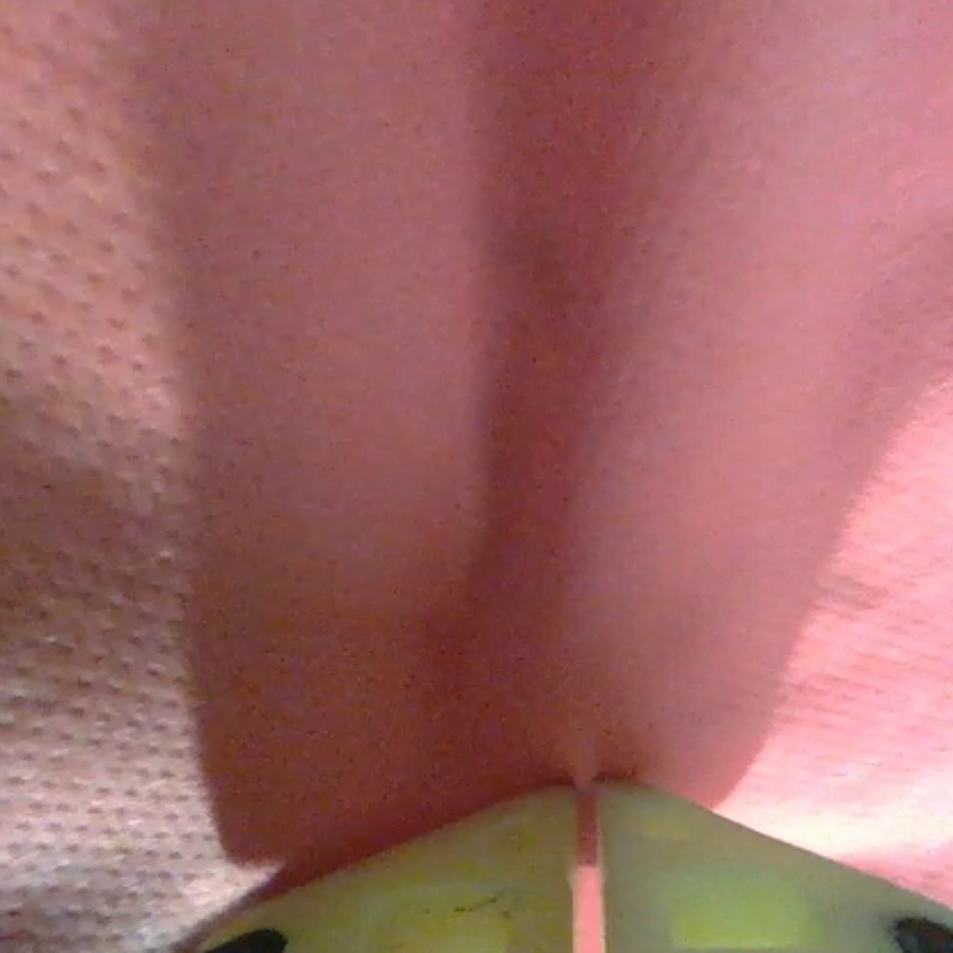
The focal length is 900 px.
<question>The t-shirt at column 521, row 296: how far in front of the fingers, along the direction the hand points?</question>
<answer>0.7 centimetres</answer>
<question>how much left or right till im lined up with the t-shirt at column 521, row 296</question>
<answer>left: 0.6 centimetres</answer>
<question>Please report the up or down distance, in the wrist camera image, between the gripper's pointing line and the t-shirt at column 521, row 296.
1. up: 5.4 centimetres 2. down: 5.4 centimetres</question>
<answer>1</answer>
